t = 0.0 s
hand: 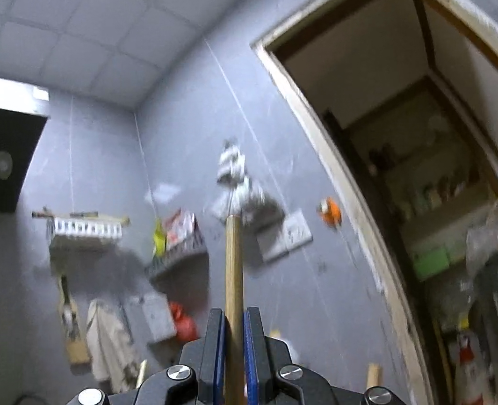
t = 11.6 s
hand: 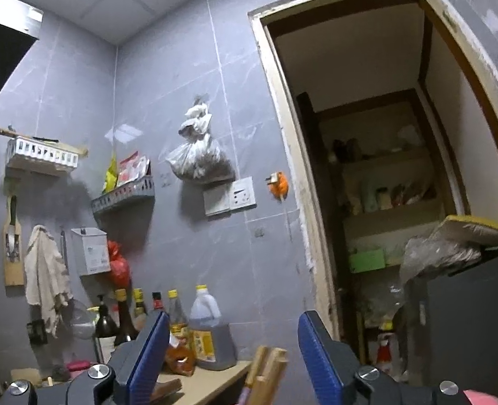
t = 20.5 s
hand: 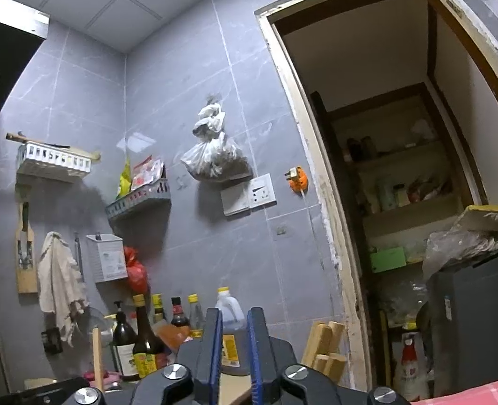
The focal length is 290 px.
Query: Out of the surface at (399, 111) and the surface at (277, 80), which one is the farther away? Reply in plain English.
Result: The surface at (399, 111) sits farther back.
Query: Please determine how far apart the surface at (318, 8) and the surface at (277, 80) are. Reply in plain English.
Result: Around 17.0 inches, point to point.
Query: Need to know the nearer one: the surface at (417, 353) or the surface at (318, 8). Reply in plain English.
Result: That's the surface at (318, 8).
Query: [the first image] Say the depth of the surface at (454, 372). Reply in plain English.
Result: Depth: 45.6 inches.
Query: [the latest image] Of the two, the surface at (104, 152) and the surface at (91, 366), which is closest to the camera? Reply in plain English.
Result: That's the surface at (91, 366).
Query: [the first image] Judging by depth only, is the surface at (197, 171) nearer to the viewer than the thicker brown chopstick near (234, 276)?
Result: No
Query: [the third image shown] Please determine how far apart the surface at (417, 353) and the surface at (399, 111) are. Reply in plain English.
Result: That's roughly 65.2 inches.
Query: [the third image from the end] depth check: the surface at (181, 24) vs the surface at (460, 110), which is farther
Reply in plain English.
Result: That would be the surface at (460, 110).
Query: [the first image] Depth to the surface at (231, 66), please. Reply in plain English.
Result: Its depth is about 42.9 inches.
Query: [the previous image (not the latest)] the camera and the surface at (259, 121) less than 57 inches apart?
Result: Yes
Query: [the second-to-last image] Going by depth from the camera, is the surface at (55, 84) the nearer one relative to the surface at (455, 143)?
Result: Yes
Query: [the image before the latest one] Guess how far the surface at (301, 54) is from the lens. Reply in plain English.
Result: It's about 61.5 inches away.
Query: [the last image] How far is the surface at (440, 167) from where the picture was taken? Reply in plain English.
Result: The camera is 67.2 inches from the surface at (440, 167).
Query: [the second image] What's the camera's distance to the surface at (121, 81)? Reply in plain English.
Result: Estimated at 49.1 inches.
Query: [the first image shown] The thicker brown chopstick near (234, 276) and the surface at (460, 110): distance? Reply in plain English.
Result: approx 83.1 inches
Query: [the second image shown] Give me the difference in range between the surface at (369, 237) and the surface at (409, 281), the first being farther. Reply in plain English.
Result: It's 29.8 inches farther away.
